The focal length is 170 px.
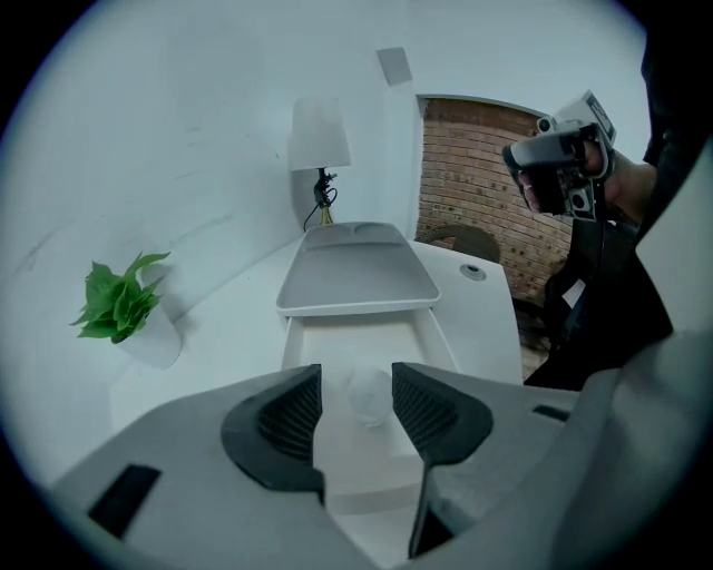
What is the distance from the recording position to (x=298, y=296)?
0.194 m

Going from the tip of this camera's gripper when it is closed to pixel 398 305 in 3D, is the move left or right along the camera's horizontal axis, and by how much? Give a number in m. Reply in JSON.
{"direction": "right", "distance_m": 0.036}

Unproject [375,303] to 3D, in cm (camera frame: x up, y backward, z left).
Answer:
(-2.2, -18.4, -1.9)

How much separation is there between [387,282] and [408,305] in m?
0.043

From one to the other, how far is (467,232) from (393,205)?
507 millimetres

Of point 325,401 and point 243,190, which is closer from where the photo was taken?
point 325,401

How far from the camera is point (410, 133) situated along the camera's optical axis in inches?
30.20

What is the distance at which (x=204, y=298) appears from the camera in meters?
0.310

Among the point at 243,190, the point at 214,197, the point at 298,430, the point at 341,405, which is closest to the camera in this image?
the point at 298,430

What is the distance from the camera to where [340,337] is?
0.225 meters

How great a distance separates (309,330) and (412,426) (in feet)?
0.622

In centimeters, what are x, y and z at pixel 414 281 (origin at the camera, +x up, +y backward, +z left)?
(0.3, -21.2, -7.3)

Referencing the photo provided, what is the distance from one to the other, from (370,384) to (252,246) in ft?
1.409

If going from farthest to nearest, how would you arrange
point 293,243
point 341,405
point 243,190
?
point 293,243, point 243,190, point 341,405

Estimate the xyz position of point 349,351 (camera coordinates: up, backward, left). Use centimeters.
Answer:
(-8.9, -21.1, 1.3)

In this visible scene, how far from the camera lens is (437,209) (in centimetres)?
114.9

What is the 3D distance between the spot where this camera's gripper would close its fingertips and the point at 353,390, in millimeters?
91

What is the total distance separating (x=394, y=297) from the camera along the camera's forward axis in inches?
7.45

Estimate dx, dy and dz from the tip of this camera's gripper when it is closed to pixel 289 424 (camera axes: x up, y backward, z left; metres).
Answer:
(-0.011, 0.050, 0.040)

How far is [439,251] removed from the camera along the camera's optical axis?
452mm

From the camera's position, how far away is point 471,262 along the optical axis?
0.406 meters

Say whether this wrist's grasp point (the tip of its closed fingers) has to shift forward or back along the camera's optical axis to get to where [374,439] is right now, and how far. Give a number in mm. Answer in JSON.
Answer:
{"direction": "forward", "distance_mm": 21}

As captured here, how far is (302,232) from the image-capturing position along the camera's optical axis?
0.543 m

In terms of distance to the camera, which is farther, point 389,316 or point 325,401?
point 389,316

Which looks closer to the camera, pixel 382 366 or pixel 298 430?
pixel 298 430

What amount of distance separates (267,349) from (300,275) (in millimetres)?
124

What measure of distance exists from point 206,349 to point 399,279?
0.332m
